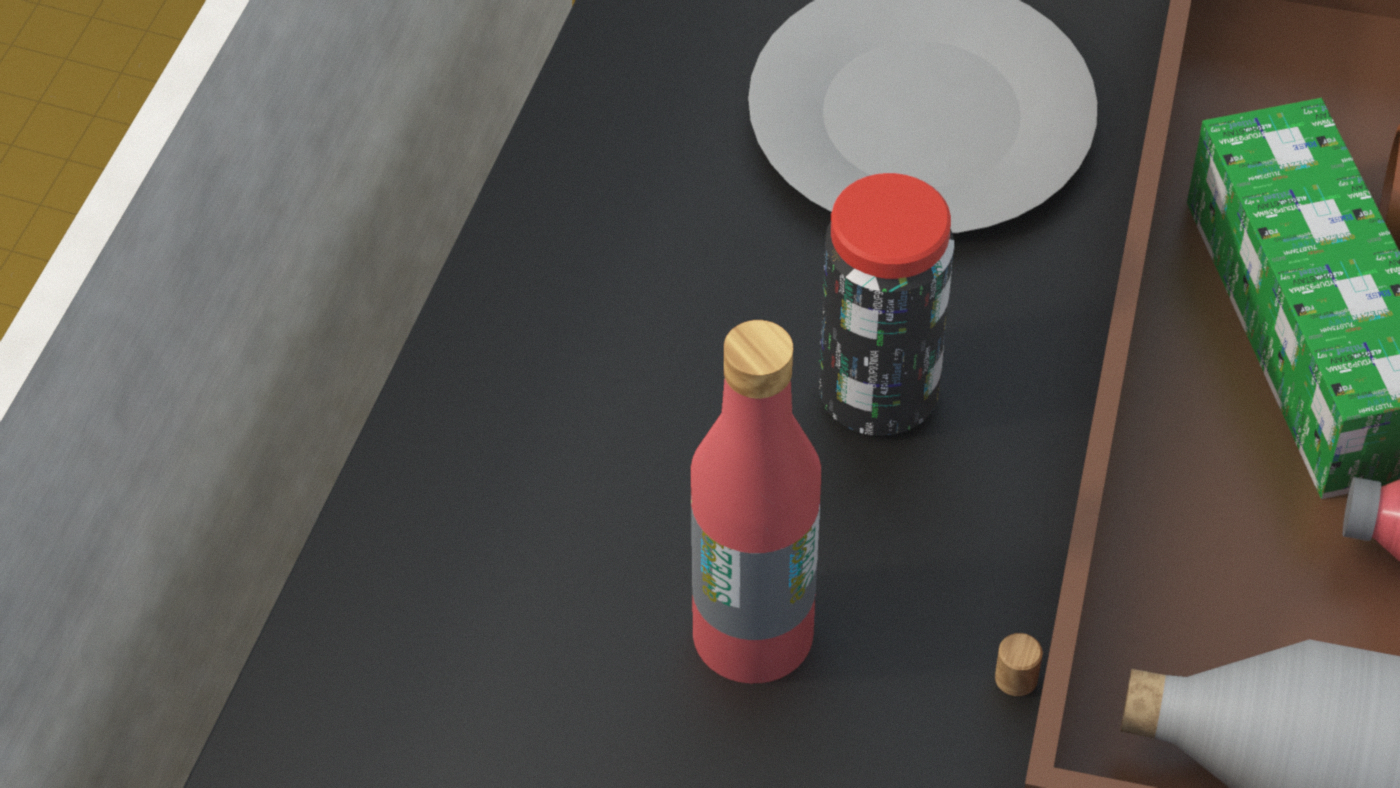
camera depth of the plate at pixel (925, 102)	1.67 m.
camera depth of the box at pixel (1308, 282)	1.50 m.
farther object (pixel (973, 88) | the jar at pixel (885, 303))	Pixel (973, 88).
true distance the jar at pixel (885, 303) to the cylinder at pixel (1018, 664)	0.19 m.
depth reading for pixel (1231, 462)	1.52 m.
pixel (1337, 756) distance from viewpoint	1.33 m.
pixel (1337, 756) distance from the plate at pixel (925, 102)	0.50 m.
